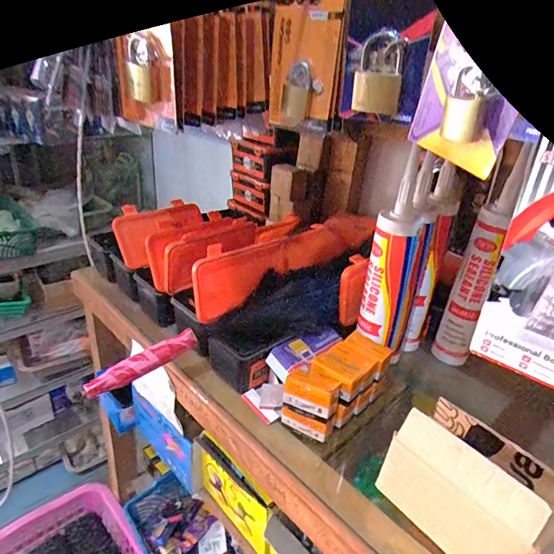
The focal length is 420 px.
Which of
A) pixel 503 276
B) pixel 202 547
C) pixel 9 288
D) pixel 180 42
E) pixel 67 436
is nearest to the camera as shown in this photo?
pixel 503 276

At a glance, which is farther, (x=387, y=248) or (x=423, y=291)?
(x=423, y=291)

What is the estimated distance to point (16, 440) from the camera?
4.412 ft

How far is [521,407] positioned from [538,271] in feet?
1.291

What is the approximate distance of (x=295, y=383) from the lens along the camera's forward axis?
42.5cm

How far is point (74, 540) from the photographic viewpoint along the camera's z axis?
0.943m

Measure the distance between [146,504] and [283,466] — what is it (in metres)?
0.608

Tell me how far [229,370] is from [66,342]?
38.53 inches

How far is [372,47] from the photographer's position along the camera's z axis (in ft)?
0.998

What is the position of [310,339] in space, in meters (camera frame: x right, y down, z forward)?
(0.041, 0.077, 0.509)

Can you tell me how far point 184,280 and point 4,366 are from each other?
3.202 ft

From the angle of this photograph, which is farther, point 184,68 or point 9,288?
point 9,288

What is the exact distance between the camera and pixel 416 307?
55.9 centimetres

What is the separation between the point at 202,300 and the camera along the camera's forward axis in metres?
0.499

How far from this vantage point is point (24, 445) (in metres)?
1.360

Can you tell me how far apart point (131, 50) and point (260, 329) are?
0.317 m

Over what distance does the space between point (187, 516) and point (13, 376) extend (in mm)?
736

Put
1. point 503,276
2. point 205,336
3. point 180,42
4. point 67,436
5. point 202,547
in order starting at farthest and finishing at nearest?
point 67,436
point 202,547
point 205,336
point 180,42
point 503,276

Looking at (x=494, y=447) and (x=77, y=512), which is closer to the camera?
(x=494, y=447)

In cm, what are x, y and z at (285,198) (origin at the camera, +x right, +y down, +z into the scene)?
(1.5, -14.7, 78.2)

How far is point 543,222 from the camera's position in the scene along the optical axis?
192mm

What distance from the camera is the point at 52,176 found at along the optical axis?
6.197 feet

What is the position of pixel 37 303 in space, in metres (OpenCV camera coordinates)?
(-0.675, 0.074, 1.175)
